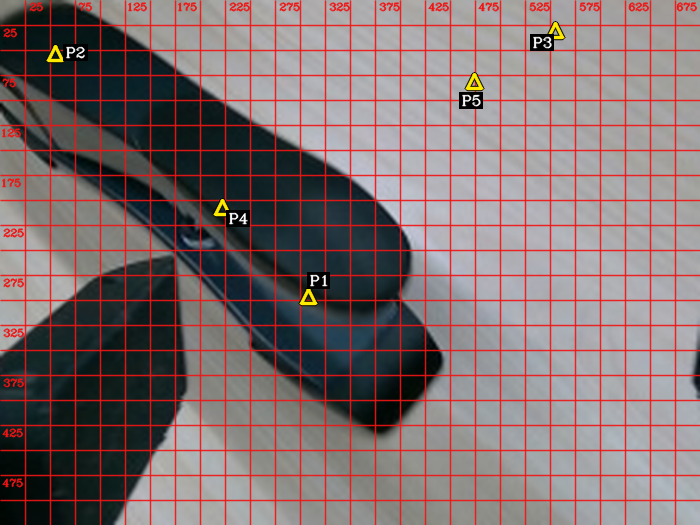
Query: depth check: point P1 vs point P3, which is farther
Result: point P3
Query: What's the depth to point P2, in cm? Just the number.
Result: 22.7
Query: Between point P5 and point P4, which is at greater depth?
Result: point P5
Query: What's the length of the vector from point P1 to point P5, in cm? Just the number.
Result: 17.2
